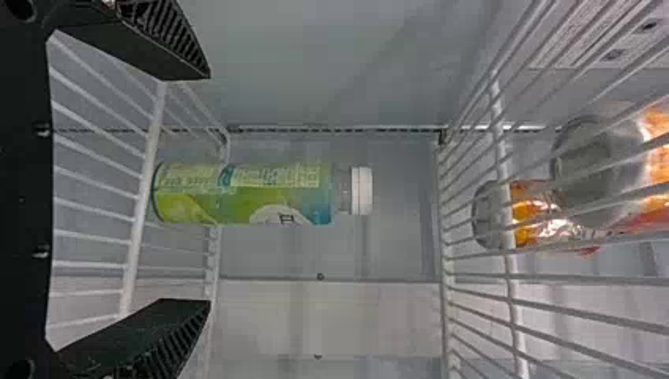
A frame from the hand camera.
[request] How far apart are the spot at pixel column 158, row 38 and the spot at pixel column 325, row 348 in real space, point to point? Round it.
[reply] About 36 cm.
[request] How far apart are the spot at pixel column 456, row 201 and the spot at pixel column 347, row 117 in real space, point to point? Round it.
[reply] About 17 cm.
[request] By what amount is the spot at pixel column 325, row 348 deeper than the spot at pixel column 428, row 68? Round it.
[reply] About 9 cm.
